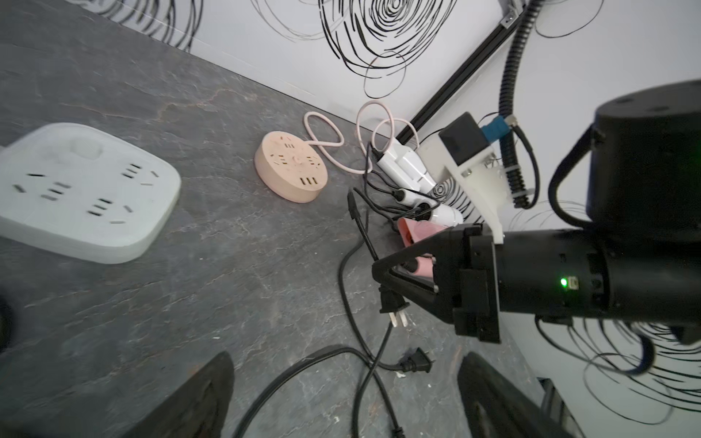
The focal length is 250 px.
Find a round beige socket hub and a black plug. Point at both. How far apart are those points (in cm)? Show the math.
Round beige socket hub: at (290, 168), depth ≈ 34.9 cm
Black plug: at (417, 362), depth ≈ 32.5 cm
Gap across the image ≈ 30.1 cm
Depth gap = 34.9 - 32.5 = 2.4 cm
Total distance = √(gap across the image² + depth gap²) = √(30.1² + 2.4²) = 30.2 cm
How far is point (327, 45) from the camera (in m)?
0.511
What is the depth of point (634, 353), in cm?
48.5
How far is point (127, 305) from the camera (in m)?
0.188
